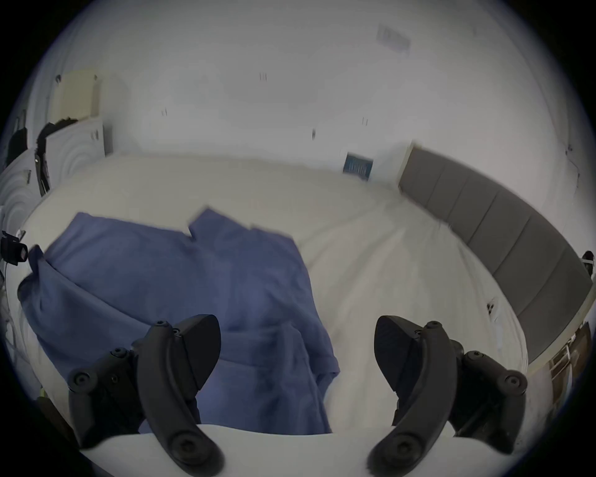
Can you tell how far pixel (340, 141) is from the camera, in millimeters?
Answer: Around 900 millimeters
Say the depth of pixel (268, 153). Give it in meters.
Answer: Around 0.935 meters
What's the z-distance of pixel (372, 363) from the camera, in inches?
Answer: Around 6.9 inches
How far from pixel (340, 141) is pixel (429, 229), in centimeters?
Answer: Around 69.6 centimeters
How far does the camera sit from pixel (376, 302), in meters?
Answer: Around 0.254 meters
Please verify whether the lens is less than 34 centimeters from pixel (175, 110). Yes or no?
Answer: No
